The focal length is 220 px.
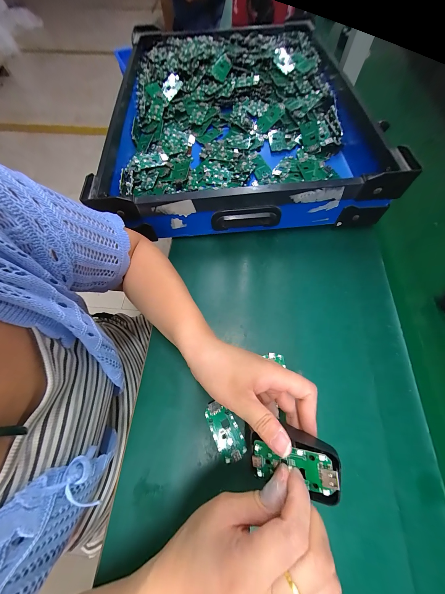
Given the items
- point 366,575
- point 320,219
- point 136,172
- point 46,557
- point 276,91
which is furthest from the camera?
point 276,91

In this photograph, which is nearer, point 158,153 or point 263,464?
point 263,464

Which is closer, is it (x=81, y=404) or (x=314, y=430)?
(x=314, y=430)

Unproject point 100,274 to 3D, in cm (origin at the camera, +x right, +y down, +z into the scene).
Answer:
(-13.7, -2.5, 24.4)

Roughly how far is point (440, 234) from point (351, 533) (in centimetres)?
121.5

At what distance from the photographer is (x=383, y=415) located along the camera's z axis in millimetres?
260

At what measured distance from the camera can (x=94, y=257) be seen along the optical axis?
8.87 inches

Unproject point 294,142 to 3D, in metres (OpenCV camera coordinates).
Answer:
(0.151, -0.325, 0.458)

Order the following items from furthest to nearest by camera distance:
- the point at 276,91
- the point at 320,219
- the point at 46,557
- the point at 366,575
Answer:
the point at 276,91 → the point at 320,219 → the point at 366,575 → the point at 46,557

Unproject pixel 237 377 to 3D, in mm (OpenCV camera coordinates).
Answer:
(12, 66, 177)

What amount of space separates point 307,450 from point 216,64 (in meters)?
0.751

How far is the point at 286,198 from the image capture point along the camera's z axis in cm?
30.7

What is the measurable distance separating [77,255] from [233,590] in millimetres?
263

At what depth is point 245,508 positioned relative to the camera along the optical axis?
0.159m

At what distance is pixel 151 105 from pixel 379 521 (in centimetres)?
78.3

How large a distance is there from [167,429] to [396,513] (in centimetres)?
25.4

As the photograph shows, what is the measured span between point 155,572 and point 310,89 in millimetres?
774

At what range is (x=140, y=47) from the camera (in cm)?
54.5

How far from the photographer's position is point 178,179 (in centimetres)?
40.0

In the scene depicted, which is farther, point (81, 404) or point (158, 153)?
point (158, 153)

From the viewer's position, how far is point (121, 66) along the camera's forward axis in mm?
1100

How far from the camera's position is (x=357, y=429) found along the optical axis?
25.1 cm

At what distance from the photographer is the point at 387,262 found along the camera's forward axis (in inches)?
43.37
